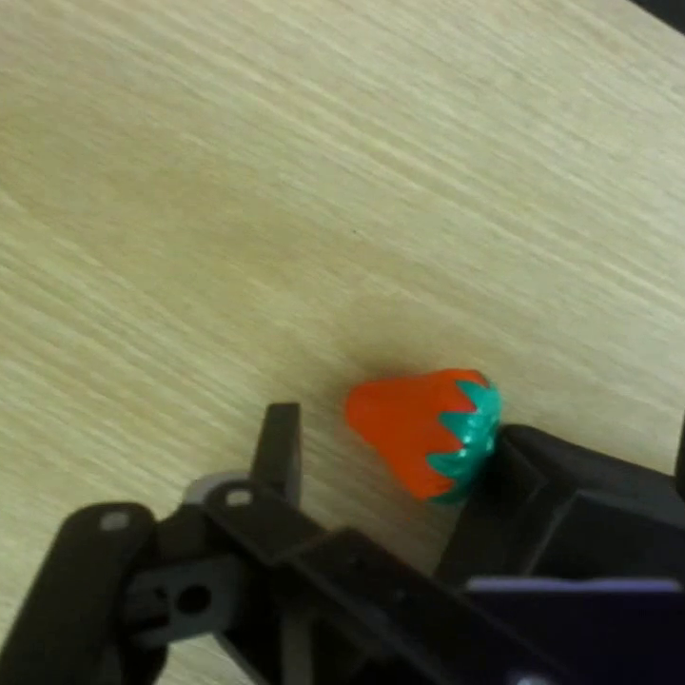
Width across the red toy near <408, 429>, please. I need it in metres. 0.040 metres.
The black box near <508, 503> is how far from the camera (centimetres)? 20.6 centimetres.
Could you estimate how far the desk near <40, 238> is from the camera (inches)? 9.3 inches.
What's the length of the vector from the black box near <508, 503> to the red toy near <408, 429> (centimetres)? 3.7 centimetres.
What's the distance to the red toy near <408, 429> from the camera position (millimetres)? 213 millimetres.
